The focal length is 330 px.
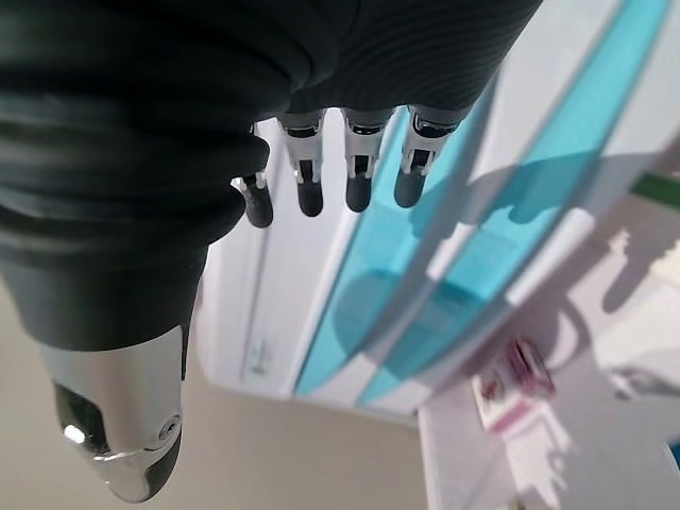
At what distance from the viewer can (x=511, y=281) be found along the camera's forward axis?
0.232 metres

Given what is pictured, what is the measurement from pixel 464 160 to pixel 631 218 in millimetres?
106

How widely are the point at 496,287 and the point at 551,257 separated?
1.59 inches

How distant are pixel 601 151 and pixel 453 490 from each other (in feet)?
1.080

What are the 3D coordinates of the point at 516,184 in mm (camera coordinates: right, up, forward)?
(103, 42, 185)

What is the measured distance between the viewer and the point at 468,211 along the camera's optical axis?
0.200 metres

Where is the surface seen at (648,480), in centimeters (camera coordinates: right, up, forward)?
(24.2, -17.2, 24.7)

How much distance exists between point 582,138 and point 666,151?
0.044m

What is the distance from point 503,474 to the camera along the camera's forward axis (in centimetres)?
34.9

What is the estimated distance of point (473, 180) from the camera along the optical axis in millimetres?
187

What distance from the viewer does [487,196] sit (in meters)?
0.192

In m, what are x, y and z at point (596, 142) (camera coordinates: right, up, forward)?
(0.134, 0.059, 0.166)

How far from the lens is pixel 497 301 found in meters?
0.247

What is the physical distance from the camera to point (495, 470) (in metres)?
0.350

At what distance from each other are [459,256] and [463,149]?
0.245 feet

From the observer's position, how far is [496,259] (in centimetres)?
22.1

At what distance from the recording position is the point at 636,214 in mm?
188

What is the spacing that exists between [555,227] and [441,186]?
0.077m
